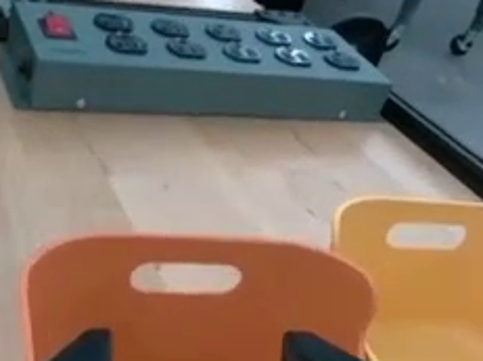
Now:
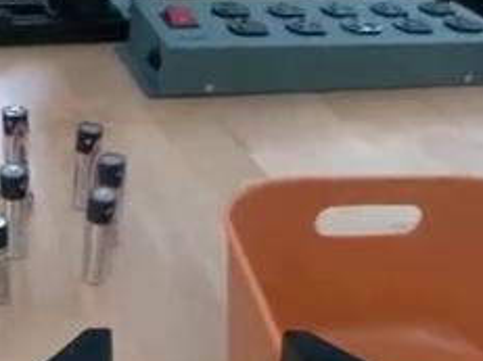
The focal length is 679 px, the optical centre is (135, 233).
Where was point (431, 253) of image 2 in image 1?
[249, 313]
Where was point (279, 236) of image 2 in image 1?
[88, 291]
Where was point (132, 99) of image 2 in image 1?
out of view
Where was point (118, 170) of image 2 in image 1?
out of view
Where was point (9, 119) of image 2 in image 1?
out of view
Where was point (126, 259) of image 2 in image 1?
out of view
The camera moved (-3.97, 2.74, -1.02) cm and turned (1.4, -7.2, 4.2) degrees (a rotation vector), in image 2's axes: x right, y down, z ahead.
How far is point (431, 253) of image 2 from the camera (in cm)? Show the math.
Match in image 1: (249, 313)
Lens distortion: small
Corrected for the turn = (249, 313) rotated by (-1.4, 7.2, -4.2) degrees = (346, 321)
Parallax in x = 346 - 431 = -85 px
Pixels from centre = 346 - 135 = 211 px
Depth = (focal length * move right - pixels from centre * move ahead) / parallax = (679 * (-3.97) - 211 * (-1.02)) / (-85) = (-2695.63 - (-215.22)) / (-85) = -2480.41 / (-85) = 29.2 cm
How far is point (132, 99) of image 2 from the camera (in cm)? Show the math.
Match in image 1: out of view, so can't triangulate
Depth by eye: about 50.5 cm
